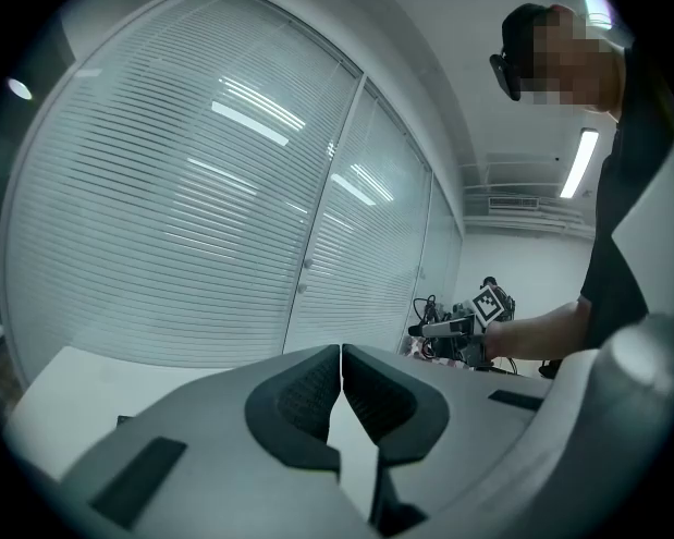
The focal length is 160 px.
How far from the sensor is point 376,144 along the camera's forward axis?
0.922m

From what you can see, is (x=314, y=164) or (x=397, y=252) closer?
(x=314, y=164)

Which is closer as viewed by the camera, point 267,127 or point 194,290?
point 194,290

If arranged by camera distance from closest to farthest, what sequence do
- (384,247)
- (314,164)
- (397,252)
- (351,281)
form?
(314,164), (351,281), (384,247), (397,252)

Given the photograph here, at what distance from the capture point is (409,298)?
1542mm

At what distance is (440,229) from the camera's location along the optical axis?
1.959 metres

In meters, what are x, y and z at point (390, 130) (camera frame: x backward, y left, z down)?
(-1.022, -0.414, -1.101)

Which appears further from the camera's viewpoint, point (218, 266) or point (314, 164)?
point (314, 164)

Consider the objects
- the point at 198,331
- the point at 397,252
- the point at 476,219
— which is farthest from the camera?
the point at 476,219

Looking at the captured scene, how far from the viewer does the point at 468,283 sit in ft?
10.399

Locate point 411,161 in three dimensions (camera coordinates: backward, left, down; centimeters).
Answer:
(-126.4, -67.5, -99.2)

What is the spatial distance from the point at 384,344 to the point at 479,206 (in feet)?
12.890

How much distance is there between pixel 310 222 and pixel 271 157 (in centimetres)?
31.5

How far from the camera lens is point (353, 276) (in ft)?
3.065

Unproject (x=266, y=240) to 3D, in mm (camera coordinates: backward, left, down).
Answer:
(-598, 271, -112)

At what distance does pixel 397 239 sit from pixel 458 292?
126.11 inches

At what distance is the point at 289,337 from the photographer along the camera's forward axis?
705 mm

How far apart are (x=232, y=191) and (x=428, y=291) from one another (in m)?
2.152

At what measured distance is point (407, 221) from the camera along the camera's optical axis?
4.276 ft

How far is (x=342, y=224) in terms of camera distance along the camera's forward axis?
827 mm

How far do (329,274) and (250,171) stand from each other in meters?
0.565

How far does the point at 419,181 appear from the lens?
4.610 feet

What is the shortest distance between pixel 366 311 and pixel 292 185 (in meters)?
0.868
